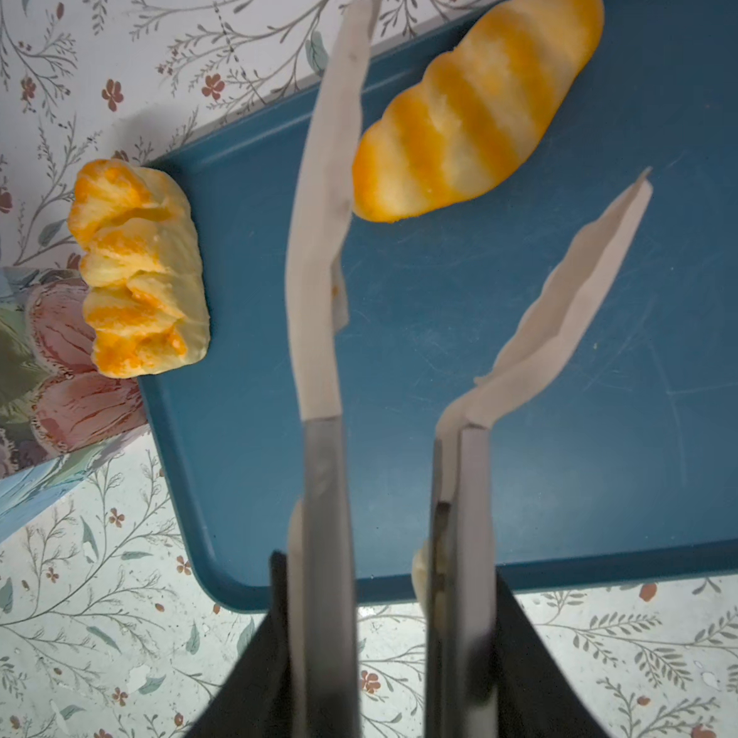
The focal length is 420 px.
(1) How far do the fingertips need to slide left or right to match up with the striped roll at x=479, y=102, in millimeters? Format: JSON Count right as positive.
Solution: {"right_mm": 36}
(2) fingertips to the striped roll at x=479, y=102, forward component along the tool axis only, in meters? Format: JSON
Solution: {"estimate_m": 0.141}
